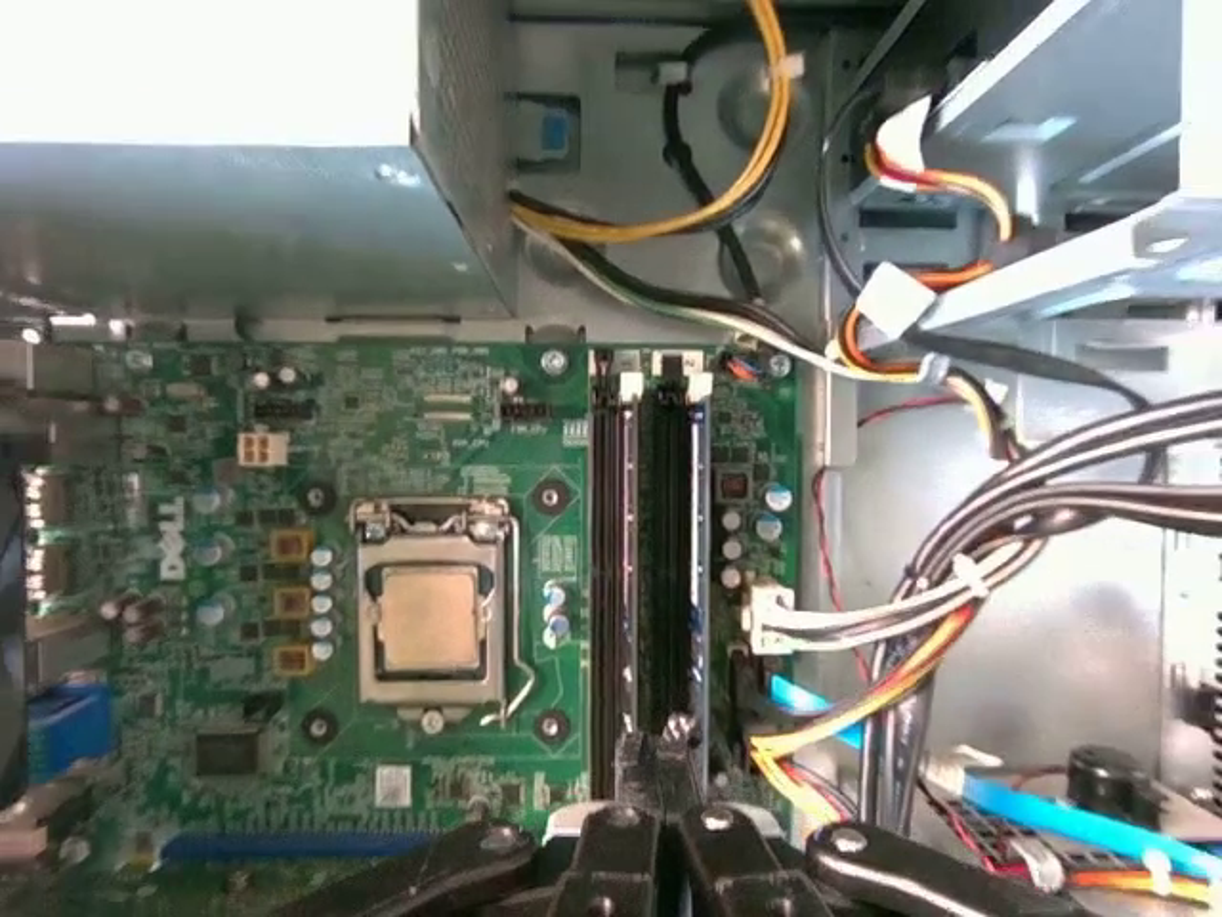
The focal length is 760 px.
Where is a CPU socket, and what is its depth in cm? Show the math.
Location: (434, 558)
Endpoints: (433, 499), (433, 707)
Span in the image = 707 − 499 = 208 px
Actual span ≈ 6.7 cm
Distance from the camera = focal length × actual span ÷ span in the image = 760 × 6.7 ÷ 208 = 24.5 cm
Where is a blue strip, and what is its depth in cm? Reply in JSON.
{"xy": [999, 801], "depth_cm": 21.5}
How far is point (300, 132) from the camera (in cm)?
10.1
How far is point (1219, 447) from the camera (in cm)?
26.3
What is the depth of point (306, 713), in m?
0.245
